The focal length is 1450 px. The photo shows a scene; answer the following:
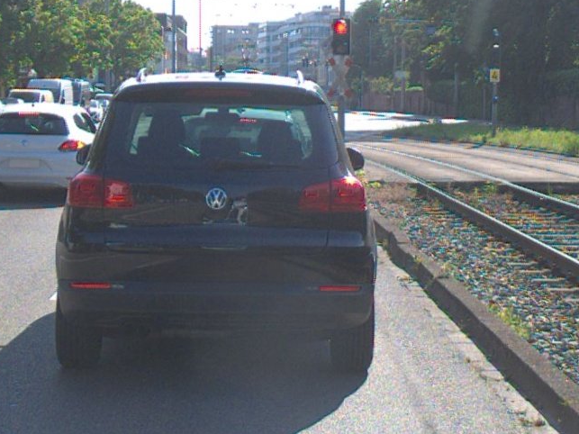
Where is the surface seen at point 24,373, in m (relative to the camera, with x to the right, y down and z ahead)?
(-1.48, 0.83, 8.24)

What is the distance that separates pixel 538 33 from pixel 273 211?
204 ft

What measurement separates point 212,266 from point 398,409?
119cm

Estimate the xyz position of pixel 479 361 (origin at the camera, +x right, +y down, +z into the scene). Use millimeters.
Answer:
(1175, 848, 9067)

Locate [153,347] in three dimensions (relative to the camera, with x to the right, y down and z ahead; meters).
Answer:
(-0.74, 0.67, 8.00)

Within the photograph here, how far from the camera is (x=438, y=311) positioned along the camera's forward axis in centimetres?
1116

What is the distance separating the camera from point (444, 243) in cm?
1576

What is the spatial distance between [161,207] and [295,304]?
856 millimetres

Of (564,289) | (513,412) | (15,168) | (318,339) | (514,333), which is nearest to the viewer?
(513,412)

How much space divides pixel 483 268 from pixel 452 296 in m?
2.47

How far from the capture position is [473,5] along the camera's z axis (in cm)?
7186

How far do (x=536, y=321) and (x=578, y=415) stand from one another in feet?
10.4

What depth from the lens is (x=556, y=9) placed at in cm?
6832

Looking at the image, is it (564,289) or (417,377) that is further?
(564,289)

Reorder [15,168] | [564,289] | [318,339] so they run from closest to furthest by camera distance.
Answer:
[318,339] → [564,289] → [15,168]

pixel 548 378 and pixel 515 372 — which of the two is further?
pixel 515 372

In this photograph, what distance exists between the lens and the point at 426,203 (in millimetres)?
22890

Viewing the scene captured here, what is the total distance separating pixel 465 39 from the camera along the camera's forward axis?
76590 millimetres

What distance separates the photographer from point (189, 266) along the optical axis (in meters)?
7.66

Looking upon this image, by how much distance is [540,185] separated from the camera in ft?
83.1

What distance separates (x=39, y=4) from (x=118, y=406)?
67.9 meters

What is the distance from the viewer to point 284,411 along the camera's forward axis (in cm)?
738

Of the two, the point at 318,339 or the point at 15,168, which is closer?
the point at 318,339
